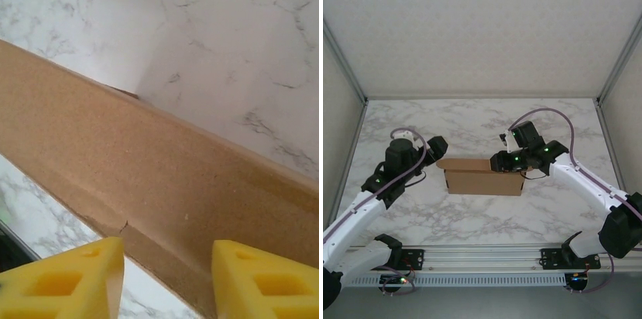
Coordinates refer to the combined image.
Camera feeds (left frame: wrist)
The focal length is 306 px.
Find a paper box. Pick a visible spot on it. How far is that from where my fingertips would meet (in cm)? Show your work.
Where the fingertips would meet: at (168, 253), depth ~ 9.3 cm
Paper box: at (151, 172), depth ~ 11.4 cm
Ahead = object depth - fingertip depth = 11.4 - 9.3 = 2.1 cm
Right of the fingertips ~ -0.6 cm
Down from the fingertips ~ -2.2 cm
Straight-line distance = sqrt(ahead**2 + right**2 + down**2) = sqrt(2.1**2 + (-0.6)**2 + (-2.2)**2) = 3.1 cm
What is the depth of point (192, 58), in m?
0.29
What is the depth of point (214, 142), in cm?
10.5
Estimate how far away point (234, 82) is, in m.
0.27
